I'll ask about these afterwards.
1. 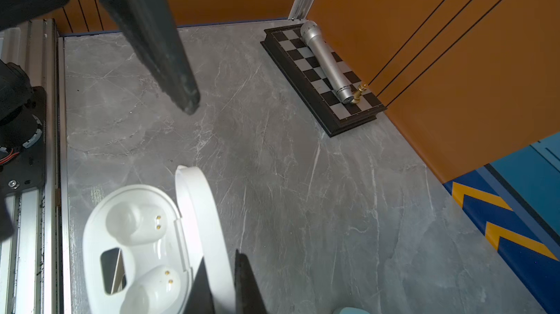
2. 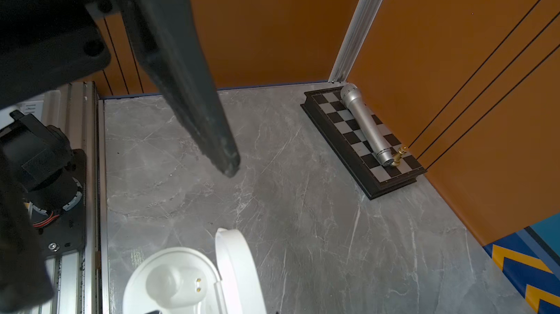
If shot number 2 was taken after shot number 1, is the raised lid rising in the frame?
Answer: no
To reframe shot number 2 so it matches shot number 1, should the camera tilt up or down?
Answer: down
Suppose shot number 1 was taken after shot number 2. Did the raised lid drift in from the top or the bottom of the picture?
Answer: the bottom
